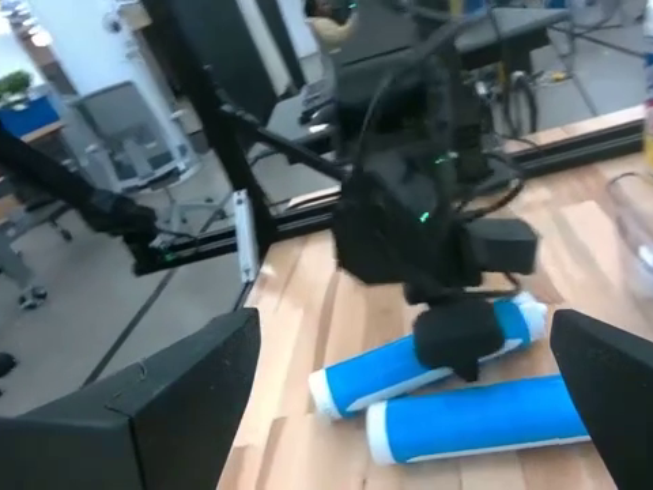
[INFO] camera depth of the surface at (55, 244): 4042 millimeters
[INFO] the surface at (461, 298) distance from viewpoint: 303 millimeters
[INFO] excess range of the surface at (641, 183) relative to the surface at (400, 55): 247 millimeters
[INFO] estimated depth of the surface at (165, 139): 3127 millimeters
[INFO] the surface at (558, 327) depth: 100 millimeters
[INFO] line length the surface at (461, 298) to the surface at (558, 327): 207 millimeters
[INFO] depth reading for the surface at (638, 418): 73 millimeters
